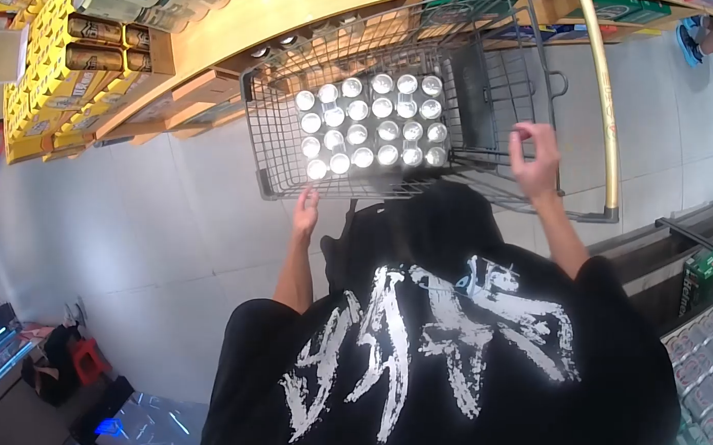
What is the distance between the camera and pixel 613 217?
0.442m

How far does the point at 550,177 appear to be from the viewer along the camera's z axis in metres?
0.425

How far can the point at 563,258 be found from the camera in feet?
1.296

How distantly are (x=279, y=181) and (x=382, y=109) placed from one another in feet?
1.196

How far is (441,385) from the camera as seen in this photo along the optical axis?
0.215 meters

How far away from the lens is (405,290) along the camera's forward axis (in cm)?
33.6

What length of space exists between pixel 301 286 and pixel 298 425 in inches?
12.11

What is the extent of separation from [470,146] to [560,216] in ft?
1.218

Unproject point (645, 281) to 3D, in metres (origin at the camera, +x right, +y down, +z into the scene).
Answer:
(1.208, 0.257, 0.889)

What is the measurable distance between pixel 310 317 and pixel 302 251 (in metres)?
0.256

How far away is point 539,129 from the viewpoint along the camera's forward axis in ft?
1.283

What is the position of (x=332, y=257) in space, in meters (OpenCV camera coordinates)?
(-0.046, 0.068, 0.603)

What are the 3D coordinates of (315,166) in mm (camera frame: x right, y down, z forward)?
(-112, -151, 843)

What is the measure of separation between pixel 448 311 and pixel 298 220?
45.8cm

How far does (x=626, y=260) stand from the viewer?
1.093 meters

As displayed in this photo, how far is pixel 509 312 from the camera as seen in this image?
0.301 meters

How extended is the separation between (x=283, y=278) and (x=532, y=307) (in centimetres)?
39.9

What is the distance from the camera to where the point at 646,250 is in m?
1.075
